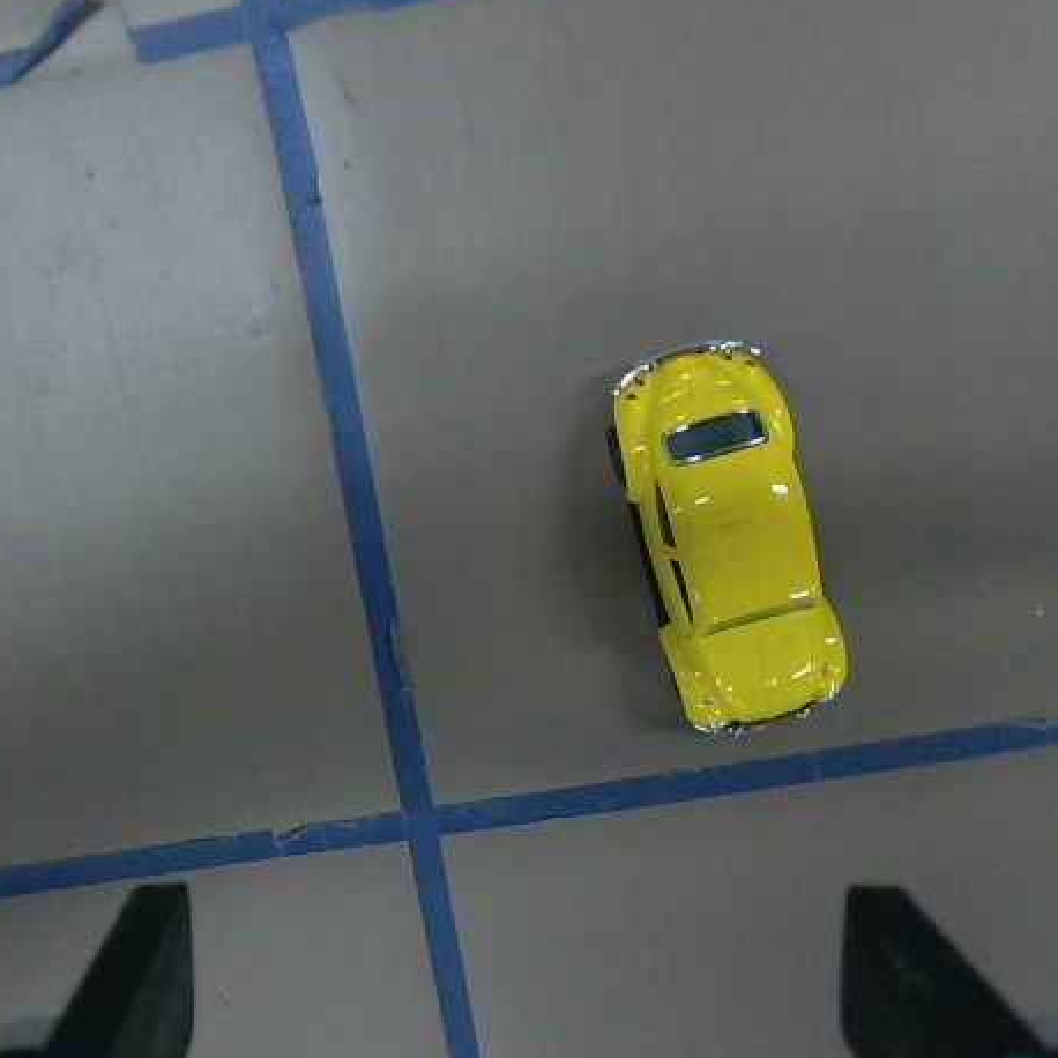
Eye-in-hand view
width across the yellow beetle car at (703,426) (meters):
0.044
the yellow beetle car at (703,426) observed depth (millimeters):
279
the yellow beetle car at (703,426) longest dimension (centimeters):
10.5
